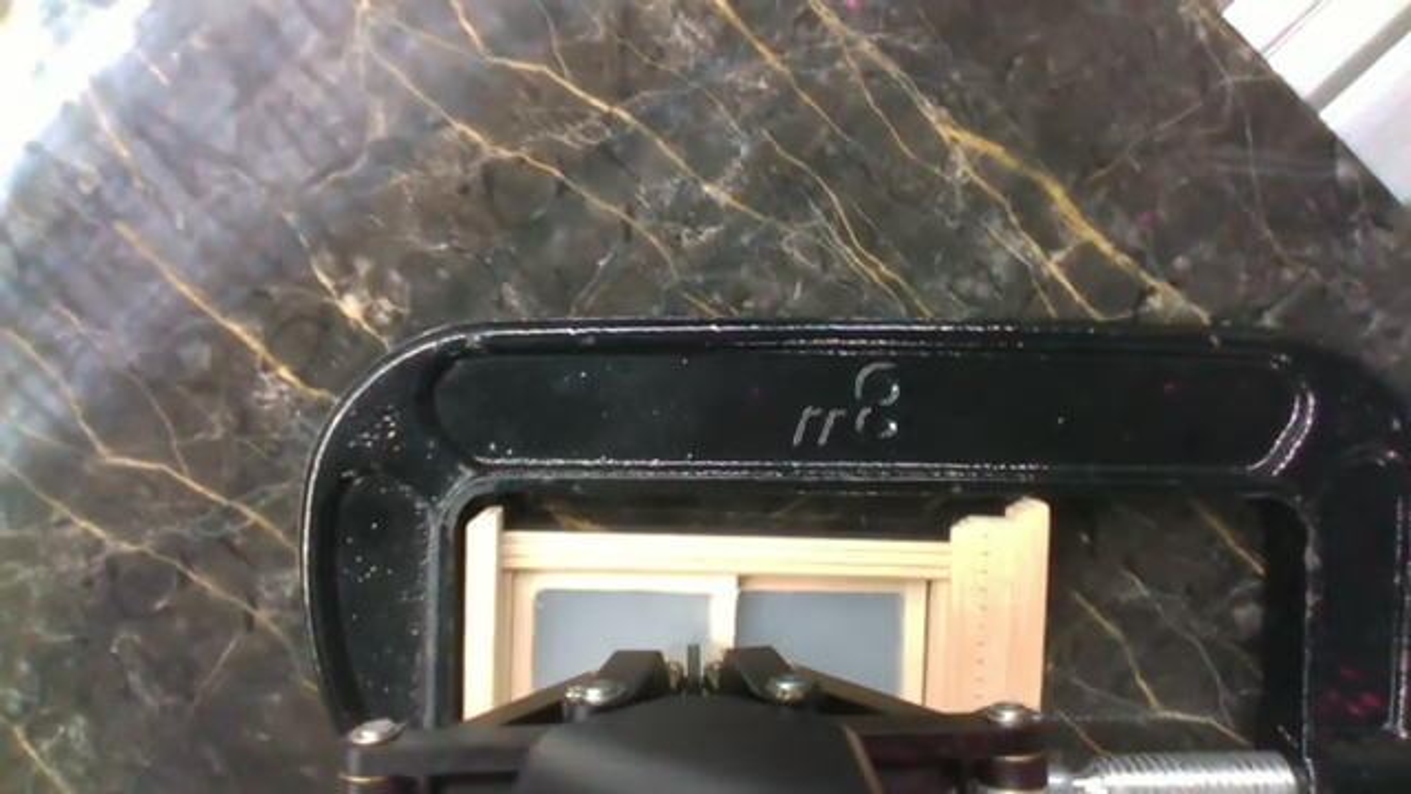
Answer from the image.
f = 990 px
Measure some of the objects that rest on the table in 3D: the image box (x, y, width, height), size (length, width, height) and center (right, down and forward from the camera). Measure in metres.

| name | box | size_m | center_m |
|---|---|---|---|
| wooden miniature window frame | [463, 498, 586, 221] | [0.146, 0.056, 0.024] | [0.012, 0.054, 0.262] |

